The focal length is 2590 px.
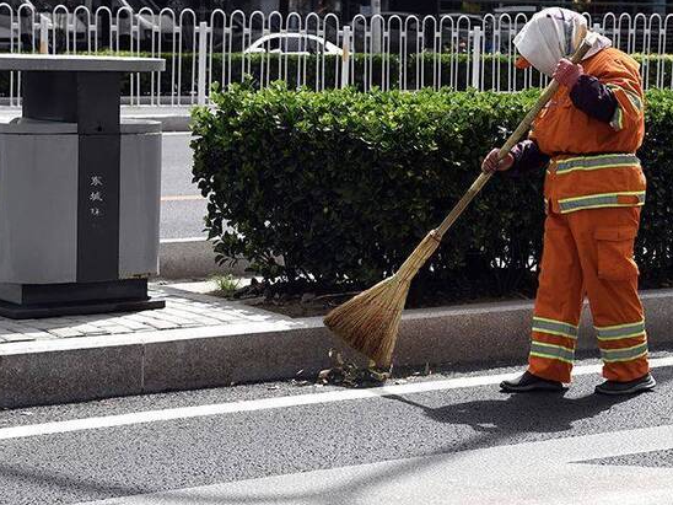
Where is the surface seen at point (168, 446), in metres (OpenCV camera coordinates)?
(-0.59, 0.69, 9.20)

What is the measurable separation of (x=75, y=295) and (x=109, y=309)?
17 centimetres

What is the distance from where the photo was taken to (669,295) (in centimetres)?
1258

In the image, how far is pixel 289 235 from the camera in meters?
12.4

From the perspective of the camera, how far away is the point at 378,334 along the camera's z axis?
1088 cm

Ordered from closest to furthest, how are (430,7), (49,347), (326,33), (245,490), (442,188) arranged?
(245,490), (49,347), (442,188), (326,33), (430,7)

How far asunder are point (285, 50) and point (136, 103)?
2.92 metres

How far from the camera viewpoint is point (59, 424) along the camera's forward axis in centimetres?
965

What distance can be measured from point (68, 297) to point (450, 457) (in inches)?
119

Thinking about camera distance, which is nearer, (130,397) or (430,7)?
(130,397)

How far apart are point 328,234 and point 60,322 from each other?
1515 millimetres

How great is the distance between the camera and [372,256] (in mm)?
12215

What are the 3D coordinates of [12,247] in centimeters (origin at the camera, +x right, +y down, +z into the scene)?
(-143, -2, 1149)

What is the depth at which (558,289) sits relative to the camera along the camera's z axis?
1074 cm

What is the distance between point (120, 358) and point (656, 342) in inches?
125

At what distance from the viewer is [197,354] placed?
10659mm

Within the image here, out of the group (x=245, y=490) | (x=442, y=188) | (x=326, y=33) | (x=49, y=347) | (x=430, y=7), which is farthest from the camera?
(x=430, y=7)

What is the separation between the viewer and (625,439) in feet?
31.4

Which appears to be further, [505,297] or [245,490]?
[505,297]

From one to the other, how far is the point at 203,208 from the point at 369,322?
9.79 metres

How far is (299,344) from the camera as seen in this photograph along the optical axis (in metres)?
11.1

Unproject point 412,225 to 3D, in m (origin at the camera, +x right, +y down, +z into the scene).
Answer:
(0.35, -0.13, 12.00)

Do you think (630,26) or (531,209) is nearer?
(531,209)
